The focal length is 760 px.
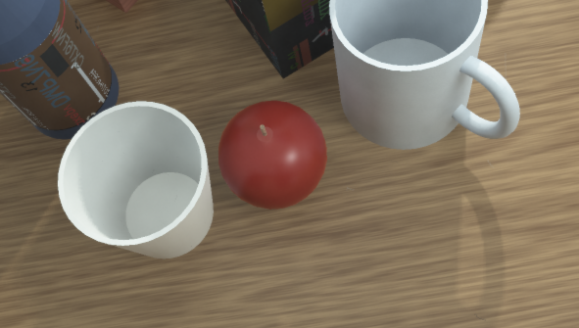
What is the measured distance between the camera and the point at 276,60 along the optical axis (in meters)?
0.489

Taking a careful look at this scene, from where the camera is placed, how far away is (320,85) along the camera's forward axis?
1.652 feet

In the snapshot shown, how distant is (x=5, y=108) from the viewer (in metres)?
0.528

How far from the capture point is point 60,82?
17.81 inches

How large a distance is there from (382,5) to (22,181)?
0.866ft

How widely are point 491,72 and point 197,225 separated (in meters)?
0.182

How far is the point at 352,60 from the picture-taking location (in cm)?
40.2

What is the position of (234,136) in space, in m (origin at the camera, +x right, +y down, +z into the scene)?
(-0.032, -0.016, 0.435)

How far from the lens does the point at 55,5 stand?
1.378 feet

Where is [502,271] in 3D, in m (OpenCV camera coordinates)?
(0.122, 0.062, 0.444)

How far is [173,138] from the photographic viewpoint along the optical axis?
0.450 metres

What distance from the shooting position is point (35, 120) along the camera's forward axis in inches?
19.22

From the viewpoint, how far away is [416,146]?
0.476 m

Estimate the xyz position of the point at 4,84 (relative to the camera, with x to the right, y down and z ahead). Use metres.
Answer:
(-0.168, -0.047, 0.439)

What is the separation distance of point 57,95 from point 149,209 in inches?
3.59
